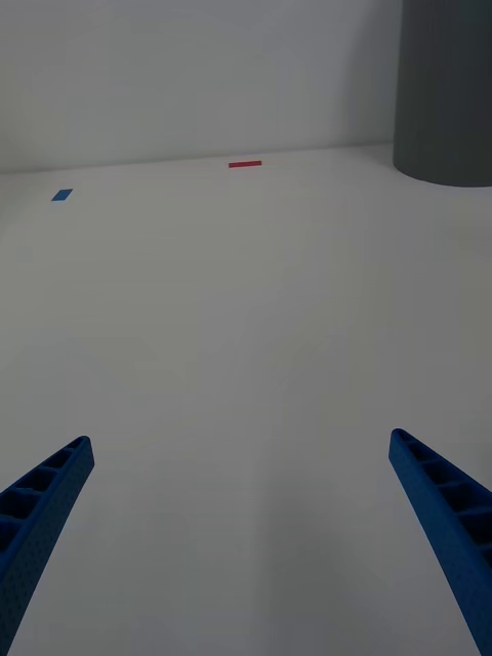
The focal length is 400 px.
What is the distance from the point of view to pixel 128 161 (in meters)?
0.591

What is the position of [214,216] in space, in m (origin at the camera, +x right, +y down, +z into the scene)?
(-0.032, -0.124, 0.439)

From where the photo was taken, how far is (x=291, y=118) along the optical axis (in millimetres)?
554

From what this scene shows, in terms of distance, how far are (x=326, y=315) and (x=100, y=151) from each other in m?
0.462

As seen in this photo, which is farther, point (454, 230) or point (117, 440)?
point (454, 230)

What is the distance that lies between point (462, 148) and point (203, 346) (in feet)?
1.152

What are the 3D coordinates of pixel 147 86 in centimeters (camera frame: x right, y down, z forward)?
(-12.9, -32.2, 52.8)

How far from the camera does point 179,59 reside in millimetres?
511

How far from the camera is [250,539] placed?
182 millimetres

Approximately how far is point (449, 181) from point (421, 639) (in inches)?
17.16

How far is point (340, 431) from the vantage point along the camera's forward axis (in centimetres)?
22.3

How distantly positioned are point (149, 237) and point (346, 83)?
0.349 meters

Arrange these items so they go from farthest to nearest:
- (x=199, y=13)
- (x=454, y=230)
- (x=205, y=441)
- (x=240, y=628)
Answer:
(x=199, y=13) > (x=454, y=230) > (x=205, y=441) > (x=240, y=628)

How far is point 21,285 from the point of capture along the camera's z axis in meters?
0.362

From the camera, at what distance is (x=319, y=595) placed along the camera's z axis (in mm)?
163

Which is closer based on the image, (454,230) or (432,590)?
(432,590)

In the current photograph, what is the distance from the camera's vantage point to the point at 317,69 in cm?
51.9

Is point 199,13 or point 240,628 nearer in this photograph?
point 240,628

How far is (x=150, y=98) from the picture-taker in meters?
0.538

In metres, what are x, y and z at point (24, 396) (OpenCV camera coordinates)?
(-0.143, 0.043, 0.260)

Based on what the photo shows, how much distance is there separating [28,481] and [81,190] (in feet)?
1.636

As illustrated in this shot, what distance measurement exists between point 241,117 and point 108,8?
0.654 feet

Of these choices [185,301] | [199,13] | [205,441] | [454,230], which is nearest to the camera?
[205,441]
